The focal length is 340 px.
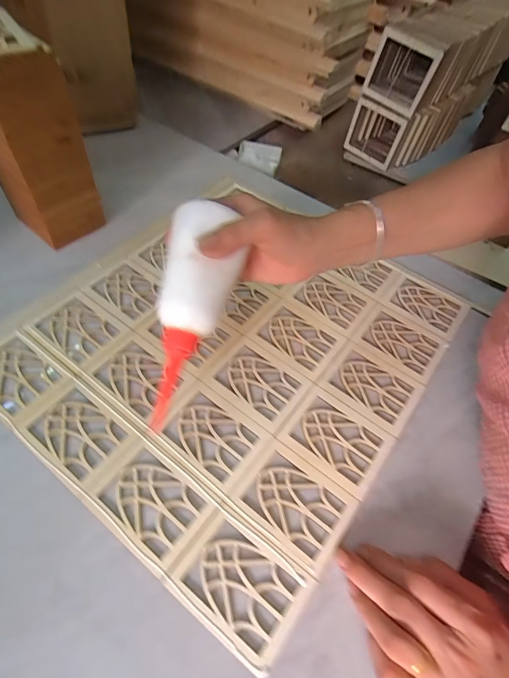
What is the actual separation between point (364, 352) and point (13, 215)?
44.7 centimetres

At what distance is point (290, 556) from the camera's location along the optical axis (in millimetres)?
238

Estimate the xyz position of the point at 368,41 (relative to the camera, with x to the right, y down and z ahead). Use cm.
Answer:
(18.8, -49.7, 67.5)

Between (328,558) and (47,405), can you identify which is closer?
(328,558)

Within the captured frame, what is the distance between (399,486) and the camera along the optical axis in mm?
285

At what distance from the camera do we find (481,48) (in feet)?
2.013

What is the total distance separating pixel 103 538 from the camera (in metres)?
0.227

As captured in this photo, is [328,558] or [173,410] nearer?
[328,558]

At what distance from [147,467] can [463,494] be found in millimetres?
270

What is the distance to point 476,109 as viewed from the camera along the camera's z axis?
2.475 ft

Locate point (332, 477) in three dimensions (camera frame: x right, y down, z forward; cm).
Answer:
(6.5, 11.9, 28.0)

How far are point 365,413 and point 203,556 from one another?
7.49 inches

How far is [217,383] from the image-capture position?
0.320m

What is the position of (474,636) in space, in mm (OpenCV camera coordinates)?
(134, 182, 197)

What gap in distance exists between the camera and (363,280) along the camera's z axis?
42.9 centimetres

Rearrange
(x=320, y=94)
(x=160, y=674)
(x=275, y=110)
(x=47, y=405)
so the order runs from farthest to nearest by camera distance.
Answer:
1. (x=275, y=110)
2. (x=320, y=94)
3. (x=47, y=405)
4. (x=160, y=674)

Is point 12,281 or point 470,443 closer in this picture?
point 470,443

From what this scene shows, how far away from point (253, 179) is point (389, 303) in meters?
0.294

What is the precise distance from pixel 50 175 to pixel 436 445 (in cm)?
46.0

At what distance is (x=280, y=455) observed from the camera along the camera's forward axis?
28.5cm

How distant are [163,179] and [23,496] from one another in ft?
1.484

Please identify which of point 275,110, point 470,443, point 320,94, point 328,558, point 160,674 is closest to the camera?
point 160,674

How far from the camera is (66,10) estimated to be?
0.498m
